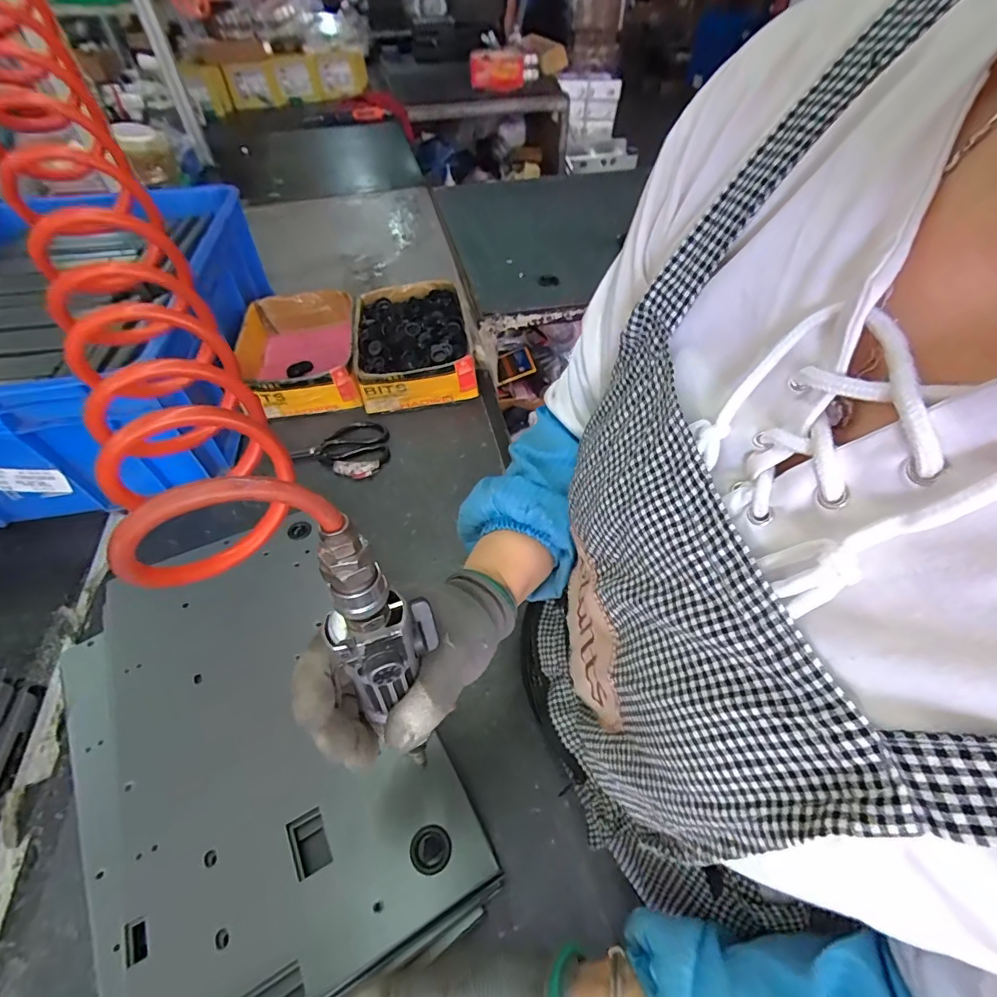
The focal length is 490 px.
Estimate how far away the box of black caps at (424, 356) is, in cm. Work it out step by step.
Opposite edges: (403, 285), (422, 408)
Real span ≈ 21.1 cm
Span in the image = √((422 − 403)² + (408 − 285)²) = 124 px
Depth = focal length × real span / span in the image = 490 × 21.1 / 124 = 83.4 cm
